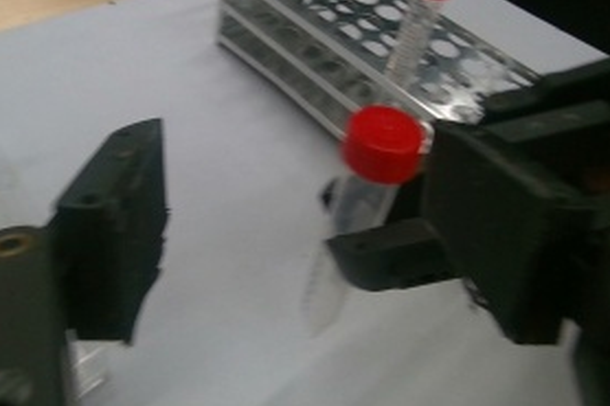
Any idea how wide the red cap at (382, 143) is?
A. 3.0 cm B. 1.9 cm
B
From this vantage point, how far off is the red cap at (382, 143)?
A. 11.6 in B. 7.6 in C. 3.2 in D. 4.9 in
D
